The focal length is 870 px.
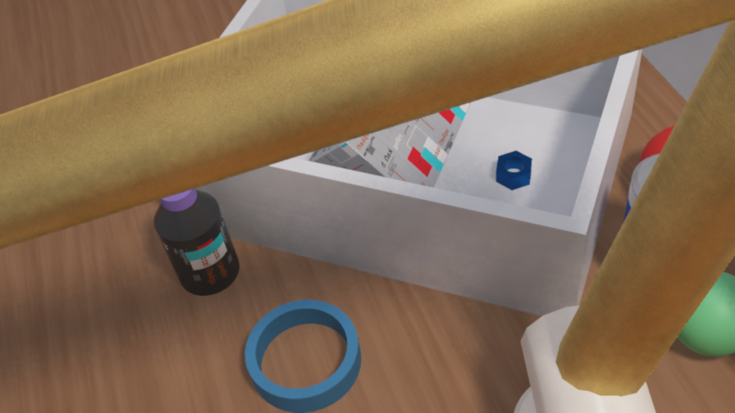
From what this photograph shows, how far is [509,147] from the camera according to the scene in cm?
86.2

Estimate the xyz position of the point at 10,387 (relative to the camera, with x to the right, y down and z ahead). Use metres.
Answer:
(-0.306, 0.155, 0.746)

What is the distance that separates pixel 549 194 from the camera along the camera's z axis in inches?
32.15

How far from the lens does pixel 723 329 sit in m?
0.649

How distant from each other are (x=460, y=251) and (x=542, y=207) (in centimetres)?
13.7

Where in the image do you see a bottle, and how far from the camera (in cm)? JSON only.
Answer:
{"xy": [197, 242], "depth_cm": 73.1}

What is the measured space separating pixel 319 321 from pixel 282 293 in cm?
5.0

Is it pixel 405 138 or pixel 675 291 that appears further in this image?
pixel 405 138

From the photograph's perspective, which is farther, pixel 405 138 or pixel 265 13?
pixel 265 13

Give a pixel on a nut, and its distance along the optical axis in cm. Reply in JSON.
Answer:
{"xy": [513, 163], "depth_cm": 83.7}

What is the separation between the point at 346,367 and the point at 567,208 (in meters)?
0.261

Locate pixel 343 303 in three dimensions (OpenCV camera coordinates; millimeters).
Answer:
(-21, 85, 765)

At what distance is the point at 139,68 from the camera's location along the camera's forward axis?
368mm

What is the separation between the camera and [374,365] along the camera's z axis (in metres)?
0.721

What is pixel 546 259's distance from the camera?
2.212 feet

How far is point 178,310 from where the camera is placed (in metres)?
0.779

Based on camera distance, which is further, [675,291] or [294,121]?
[675,291]

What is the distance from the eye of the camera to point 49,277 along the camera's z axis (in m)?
0.820

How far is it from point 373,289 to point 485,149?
0.195m
